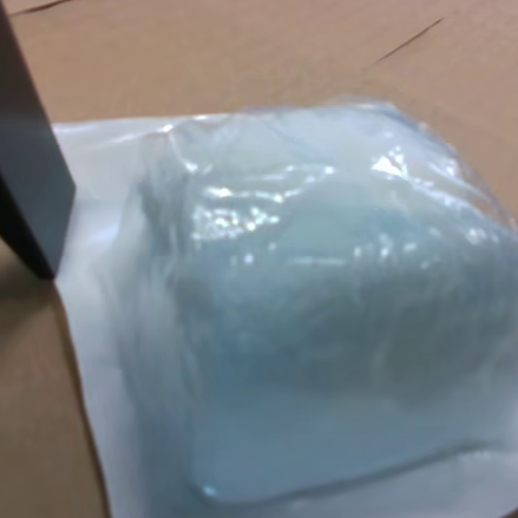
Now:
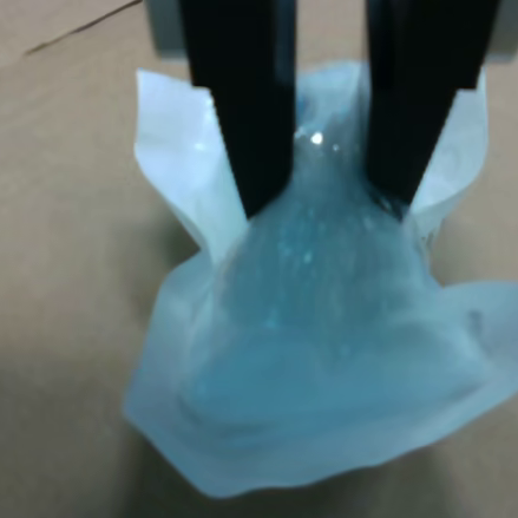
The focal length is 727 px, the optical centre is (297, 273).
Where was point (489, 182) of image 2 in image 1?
hidden
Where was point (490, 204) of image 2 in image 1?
hidden
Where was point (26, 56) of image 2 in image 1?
out of view
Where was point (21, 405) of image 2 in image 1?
out of view
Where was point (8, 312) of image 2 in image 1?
out of view
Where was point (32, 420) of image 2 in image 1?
out of view
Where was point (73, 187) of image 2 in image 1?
out of view
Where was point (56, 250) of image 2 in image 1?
out of view
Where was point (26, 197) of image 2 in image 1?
out of view
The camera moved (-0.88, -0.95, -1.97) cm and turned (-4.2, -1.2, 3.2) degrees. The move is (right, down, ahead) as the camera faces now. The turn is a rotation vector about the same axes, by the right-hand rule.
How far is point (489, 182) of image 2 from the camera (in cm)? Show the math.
Same point in image 1: hidden, so can't triangulate
Depth ≈ 18.2 cm
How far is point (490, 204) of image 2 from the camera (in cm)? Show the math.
Same point in image 1: hidden, so can't triangulate
Depth ≈ 17.6 cm
